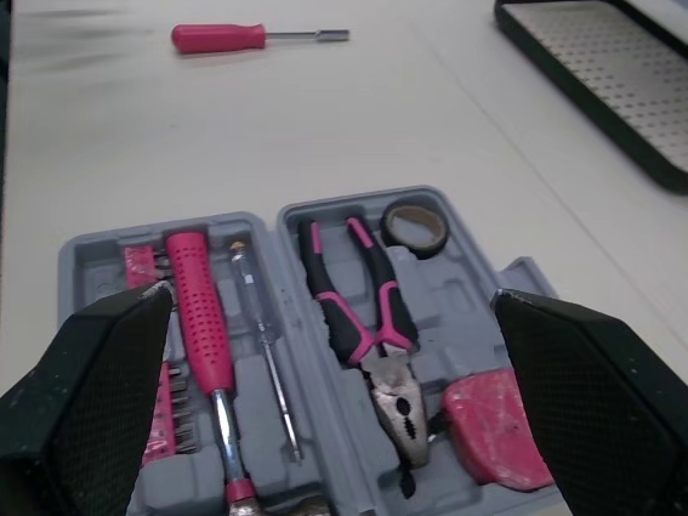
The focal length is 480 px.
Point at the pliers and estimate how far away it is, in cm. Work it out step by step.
Location: (379, 355)
Endpoints: (335, 353), (412, 323)
Span in the image = sqrt((412 - 335)**2 + (353 - 323)**2) = 83 px
True span ~ 4.7 cm
Depth = focal length * true span / span in the image = 480 * 4.7 / 83 = 27.2 cm
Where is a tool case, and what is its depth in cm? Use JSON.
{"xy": [350, 464], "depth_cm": 21.8}
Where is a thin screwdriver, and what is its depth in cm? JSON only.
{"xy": [252, 306], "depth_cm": 26.9}
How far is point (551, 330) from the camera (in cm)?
8.0
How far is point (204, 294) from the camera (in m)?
0.265
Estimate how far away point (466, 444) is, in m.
0.229
